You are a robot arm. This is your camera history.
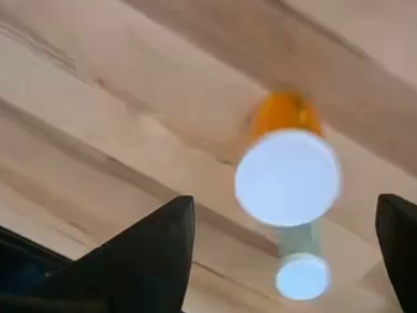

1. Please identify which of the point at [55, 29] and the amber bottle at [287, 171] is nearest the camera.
The amber bottle at [287, 171].
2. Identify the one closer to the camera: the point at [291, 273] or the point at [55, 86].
The point at [291, 273].
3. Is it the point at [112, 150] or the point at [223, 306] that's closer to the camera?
The point at [112, 150].
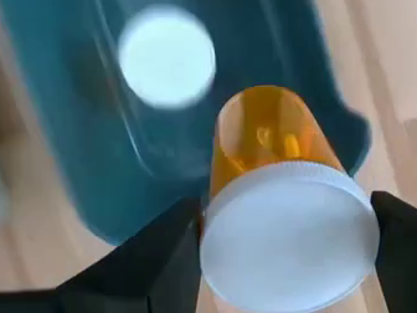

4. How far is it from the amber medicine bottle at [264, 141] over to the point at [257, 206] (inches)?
Approx. 1.0 in.
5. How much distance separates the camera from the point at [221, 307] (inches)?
Approx. 11.1 in.
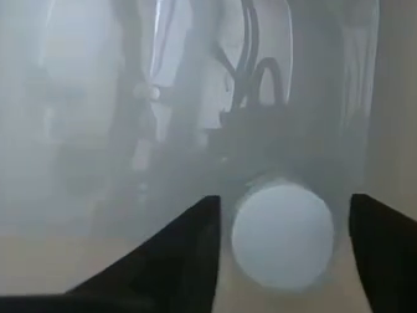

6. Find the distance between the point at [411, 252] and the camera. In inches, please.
Approx. 2.7 in.
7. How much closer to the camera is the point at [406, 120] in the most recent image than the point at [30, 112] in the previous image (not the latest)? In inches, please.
4.4 in.
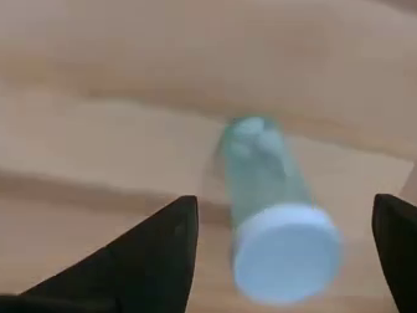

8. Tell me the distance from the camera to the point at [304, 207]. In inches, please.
Approx. 3.6 in.
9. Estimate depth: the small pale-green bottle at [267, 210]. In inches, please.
Approx. 3.7 in.
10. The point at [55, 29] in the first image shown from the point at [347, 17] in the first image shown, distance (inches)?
Approx. 6.3 in.
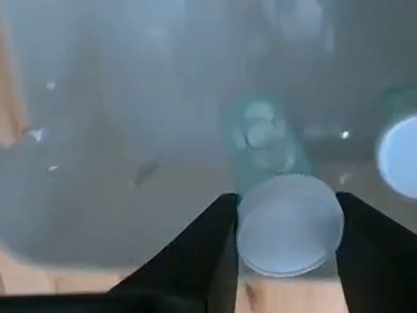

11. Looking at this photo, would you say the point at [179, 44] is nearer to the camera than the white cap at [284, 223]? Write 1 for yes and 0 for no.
0
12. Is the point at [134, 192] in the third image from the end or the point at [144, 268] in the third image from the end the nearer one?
The point at [144, 268] in the third image from the end.
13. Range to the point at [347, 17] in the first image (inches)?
Approx. 7.7 in.
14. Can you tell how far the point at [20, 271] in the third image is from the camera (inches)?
Approx. 6.7 in.
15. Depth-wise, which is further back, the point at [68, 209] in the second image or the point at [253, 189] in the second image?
The point at [68, 209] in the second image.
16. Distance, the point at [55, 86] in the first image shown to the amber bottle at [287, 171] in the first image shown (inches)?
Approx. 6.1 in.
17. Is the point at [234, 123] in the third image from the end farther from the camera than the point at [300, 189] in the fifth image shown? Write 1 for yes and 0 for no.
1
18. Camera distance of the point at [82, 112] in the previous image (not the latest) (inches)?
Approx. 5.6 in.
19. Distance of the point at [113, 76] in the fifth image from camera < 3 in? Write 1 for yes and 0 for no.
0
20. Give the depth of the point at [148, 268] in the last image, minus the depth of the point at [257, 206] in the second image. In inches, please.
-1.0 in.
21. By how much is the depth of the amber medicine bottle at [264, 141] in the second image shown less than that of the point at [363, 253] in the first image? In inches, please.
6.0 in.
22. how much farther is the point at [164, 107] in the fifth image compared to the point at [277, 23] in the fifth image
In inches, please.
Approx. 1.2 in.
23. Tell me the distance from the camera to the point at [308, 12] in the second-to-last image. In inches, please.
Approx. 4.9 in.
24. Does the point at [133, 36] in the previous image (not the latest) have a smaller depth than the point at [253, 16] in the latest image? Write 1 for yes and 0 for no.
1
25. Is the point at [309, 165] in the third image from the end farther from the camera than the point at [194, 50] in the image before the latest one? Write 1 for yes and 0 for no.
1
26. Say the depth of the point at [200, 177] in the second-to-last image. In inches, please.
Approx. 6.2 in.
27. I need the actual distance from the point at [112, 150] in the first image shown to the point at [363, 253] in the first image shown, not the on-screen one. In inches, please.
Approx. 7.1 in.
